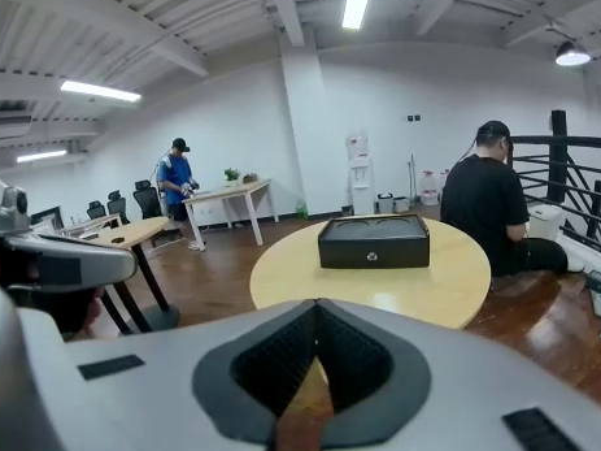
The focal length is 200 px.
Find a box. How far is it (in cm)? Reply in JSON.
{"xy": [375, 242], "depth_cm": 38.9}
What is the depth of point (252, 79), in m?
2.653
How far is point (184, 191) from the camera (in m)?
2.343
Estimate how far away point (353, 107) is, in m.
2.626
